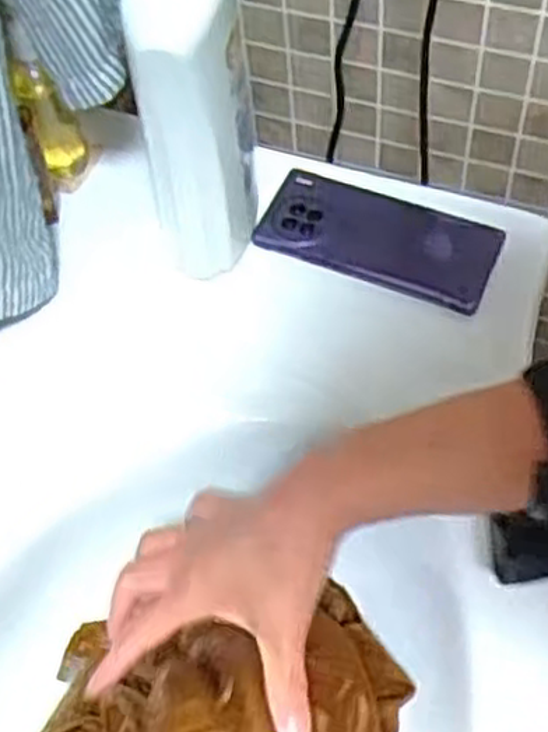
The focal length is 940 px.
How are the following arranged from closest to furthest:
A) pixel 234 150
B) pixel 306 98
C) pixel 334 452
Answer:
pixel 334 452, pixel 234 150, pixel 306 98

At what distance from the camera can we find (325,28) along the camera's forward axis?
30.19 inches

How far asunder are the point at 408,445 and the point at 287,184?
0.33 metres

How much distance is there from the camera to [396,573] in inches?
23.49

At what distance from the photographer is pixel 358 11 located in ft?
2.41

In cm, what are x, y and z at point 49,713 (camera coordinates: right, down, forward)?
(-15.1, 23.3, 64.9)

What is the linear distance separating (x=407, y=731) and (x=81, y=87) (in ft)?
1.40

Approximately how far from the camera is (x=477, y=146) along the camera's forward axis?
0.81 meters

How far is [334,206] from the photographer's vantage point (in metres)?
0.68

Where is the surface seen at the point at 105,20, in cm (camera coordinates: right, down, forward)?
(-10.1, -20.7, 55.5)

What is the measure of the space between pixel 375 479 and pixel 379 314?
0.31 m

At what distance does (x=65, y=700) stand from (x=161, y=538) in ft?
0.69

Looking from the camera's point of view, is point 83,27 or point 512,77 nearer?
point 83,27

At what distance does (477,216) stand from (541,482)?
0.31 meters

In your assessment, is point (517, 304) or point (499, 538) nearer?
point (499, 538)

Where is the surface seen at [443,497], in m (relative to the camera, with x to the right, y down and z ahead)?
(0.077, 0.059, 0.423)

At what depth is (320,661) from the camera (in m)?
0.50

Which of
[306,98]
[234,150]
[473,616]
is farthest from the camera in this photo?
[306,98]

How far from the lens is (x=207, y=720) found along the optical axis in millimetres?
440

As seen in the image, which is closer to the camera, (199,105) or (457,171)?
(199,105)

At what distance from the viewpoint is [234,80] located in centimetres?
55.1

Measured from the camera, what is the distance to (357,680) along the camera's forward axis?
494 mm

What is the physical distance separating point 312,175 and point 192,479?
24.2 cm
